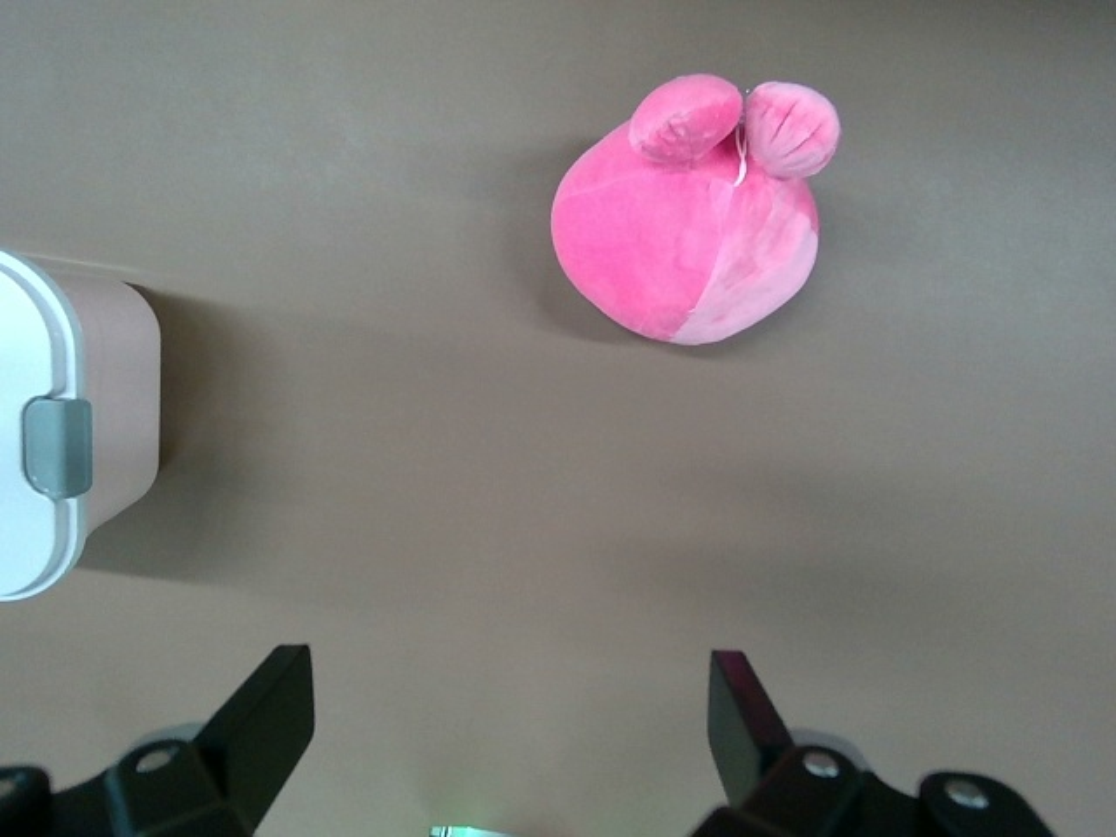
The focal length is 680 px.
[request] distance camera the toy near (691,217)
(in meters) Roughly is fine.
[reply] 0.40m
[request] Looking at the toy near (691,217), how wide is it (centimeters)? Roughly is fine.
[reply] 17cm
